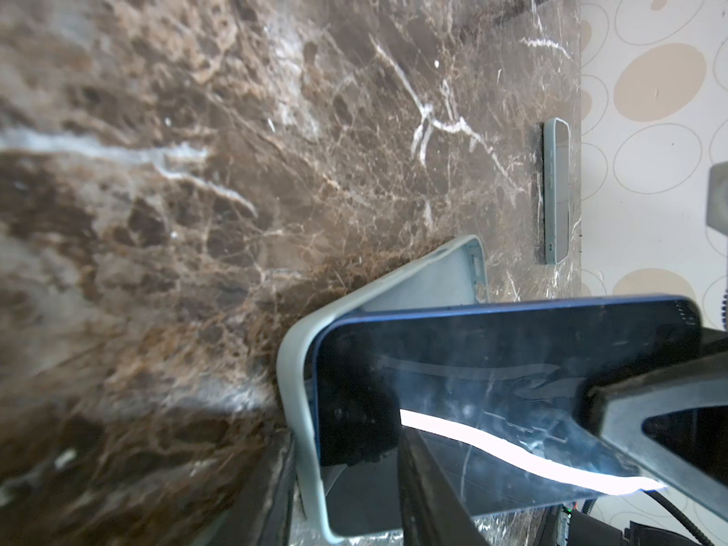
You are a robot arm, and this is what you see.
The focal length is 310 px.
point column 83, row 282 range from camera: 6cm
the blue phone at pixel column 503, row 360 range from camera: 11cm
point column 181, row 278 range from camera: 7cm
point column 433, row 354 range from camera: 10cm
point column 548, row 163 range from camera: 34cm
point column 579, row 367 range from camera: 11cm
